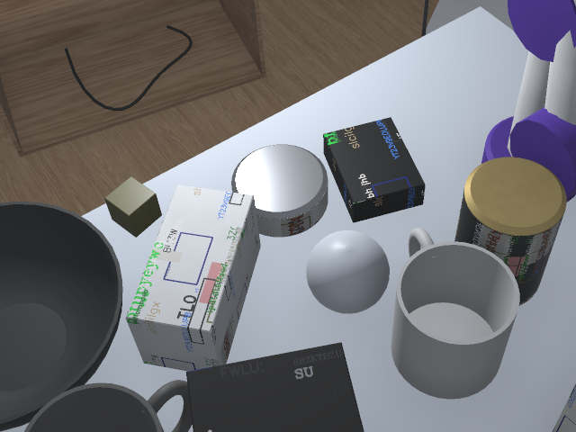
The box at pixel (195, 279) sits 626 mm from the camera.
Seen from the camera, the can at pixel (283, 188) lies at a depth of 723 mm.
The distance from the box at pixel (195, 279) to the cube at pixel (133, 206) is 130 mm.
